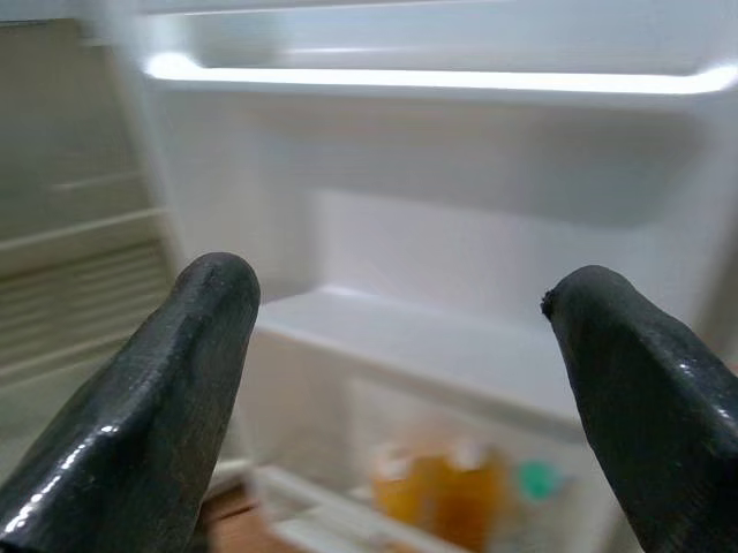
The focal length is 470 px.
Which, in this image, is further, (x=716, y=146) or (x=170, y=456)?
(x=716, y=146)

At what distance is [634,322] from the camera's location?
7.4 cm

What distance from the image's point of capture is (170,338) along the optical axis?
0.07 metres

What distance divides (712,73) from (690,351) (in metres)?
0.17

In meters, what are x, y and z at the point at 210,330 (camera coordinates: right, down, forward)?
(-0.026, 0.009, 0.075)

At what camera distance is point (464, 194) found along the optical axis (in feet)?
1.00

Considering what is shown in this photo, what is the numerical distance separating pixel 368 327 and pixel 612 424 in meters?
0.29

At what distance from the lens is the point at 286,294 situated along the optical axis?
411 mm

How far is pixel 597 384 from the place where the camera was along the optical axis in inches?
3.26

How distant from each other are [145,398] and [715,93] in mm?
221

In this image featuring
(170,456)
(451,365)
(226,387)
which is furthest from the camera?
(451,365)

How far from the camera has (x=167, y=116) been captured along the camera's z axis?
0.995ft

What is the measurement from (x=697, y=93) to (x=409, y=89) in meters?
0.13

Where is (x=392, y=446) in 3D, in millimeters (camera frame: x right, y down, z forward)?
(24, 188, 496)

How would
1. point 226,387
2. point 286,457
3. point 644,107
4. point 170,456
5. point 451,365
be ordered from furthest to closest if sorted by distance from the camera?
point 286,457 > point 451,365 > point 644,107 > point 226,387 > point 170,456

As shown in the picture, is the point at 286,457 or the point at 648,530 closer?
the point at 648,530

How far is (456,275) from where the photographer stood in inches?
13.41

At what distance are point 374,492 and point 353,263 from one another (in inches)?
9.86

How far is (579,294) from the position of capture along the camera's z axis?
91 millimetres

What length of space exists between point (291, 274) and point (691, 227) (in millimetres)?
293

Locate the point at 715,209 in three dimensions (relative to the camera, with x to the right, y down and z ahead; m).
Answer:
(0.164, -0.030, 0.218)

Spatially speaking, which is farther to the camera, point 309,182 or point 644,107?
point 309,182

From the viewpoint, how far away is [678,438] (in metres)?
0.06
